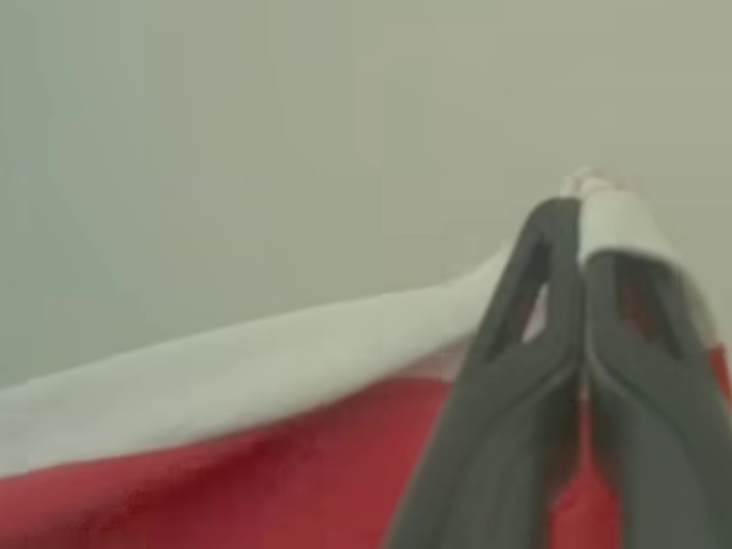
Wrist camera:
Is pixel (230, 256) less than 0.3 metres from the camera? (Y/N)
N
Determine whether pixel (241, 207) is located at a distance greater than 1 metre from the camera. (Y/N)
N
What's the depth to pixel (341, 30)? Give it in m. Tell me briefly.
Approximately 0.475 metres.
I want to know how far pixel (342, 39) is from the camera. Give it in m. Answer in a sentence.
The depth is 0.476 metres.
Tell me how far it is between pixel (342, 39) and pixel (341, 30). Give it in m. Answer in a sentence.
That's roughly 0.005 metres.
